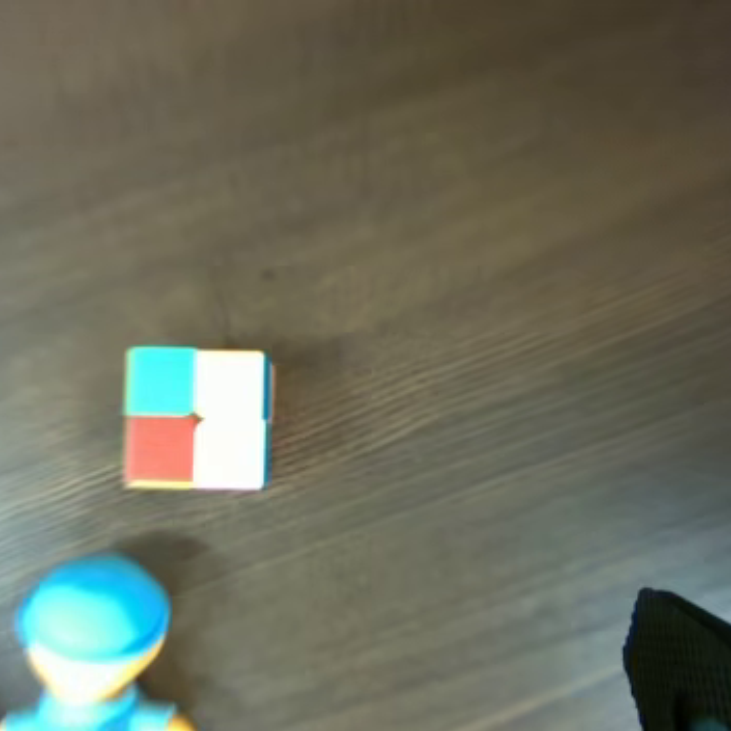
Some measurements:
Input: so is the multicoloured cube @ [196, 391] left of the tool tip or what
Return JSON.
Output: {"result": true}
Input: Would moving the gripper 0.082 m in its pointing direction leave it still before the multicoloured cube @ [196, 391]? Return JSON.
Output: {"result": true}
